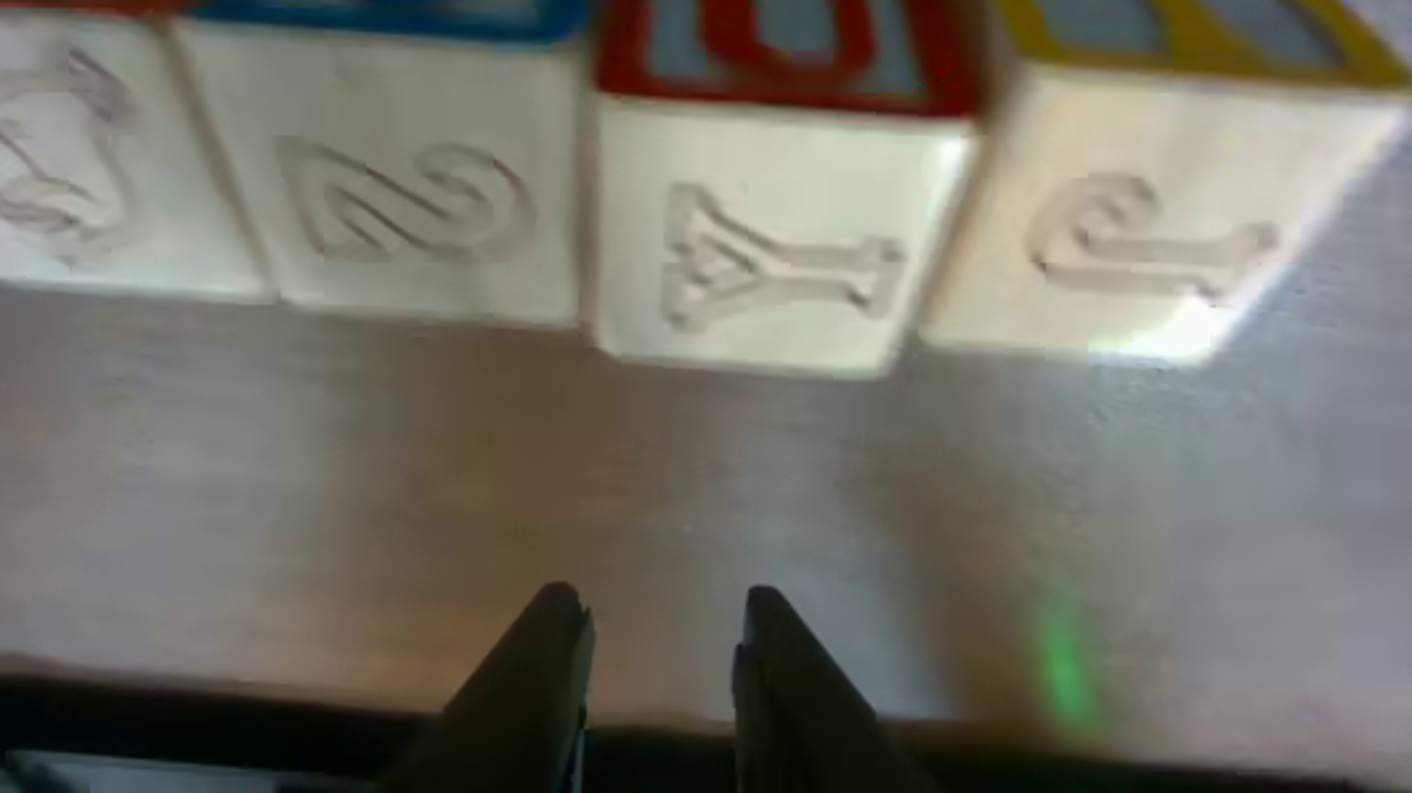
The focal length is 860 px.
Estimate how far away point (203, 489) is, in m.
0.173
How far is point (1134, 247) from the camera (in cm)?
7.1
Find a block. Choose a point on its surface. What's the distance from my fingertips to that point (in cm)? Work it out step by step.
Where the fingertips would meet: at (654, 628), depth ≈ 9.5 cm
Block: at (1203, 99), depth ≈ 6.1 cm
Ahead = object depth − fingertip depth = 6.1 − 9.5 = -3.4 cm
Right of the fingertips ≈ 3.9 cm
Down from the fingertips ≈ -5.0 cm
Distance = √(ahead² + right² + down²) = √((-3.4)² + 3.9² + (-5.0)²) = 7.2 cm
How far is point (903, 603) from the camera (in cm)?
19.4
